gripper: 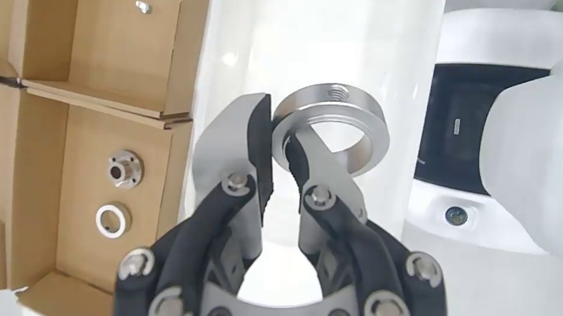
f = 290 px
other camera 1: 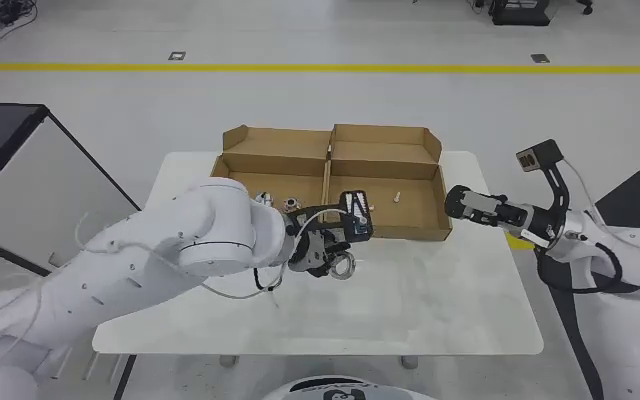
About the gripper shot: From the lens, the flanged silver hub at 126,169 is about 38.5 cm away.
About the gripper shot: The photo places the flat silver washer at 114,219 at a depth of 41.6 cm.
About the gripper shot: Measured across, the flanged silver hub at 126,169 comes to 4.8 cm.
